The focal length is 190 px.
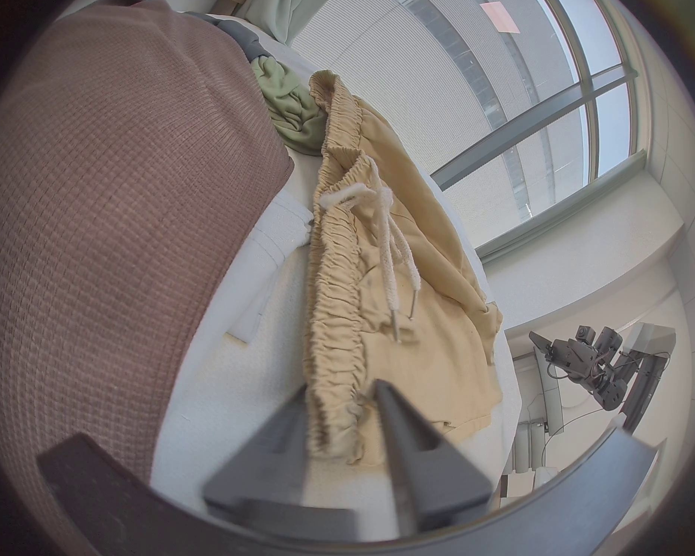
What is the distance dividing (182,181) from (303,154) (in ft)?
0.468

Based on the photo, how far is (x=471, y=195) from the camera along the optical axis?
4.313 feet

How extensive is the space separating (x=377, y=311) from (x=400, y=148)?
0.144 metres

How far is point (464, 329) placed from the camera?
0.225m

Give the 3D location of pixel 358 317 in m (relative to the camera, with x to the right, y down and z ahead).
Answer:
(0.006, 0.020, 0.100)

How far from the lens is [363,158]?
0.121m

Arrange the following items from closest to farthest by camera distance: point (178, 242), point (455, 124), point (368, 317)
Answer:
1. point (178, 242)
2. point (368, 317)
3. point (455, 124)

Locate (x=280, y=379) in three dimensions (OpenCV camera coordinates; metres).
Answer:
(-0.028, 0.042, 0.071)

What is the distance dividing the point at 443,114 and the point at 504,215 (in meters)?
1.109

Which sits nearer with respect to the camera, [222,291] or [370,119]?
[222,291]

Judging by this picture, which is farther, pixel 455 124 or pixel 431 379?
pixel 455 124

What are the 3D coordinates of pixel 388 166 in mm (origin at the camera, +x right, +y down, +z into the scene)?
(35, -96, 151)

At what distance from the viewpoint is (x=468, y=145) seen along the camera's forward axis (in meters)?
1.058

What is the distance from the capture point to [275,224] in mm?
90

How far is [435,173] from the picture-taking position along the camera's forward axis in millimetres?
1240

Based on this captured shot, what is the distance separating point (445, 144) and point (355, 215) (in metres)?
1.435

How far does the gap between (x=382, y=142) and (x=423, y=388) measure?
0.201m

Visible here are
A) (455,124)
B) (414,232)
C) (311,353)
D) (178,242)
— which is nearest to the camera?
(178,242)

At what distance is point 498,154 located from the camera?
969 mm

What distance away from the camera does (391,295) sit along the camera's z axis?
0.111 m

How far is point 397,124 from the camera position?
38.21 inches

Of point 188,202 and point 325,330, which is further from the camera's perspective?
point 325,330

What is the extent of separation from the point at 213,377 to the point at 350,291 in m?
0.075
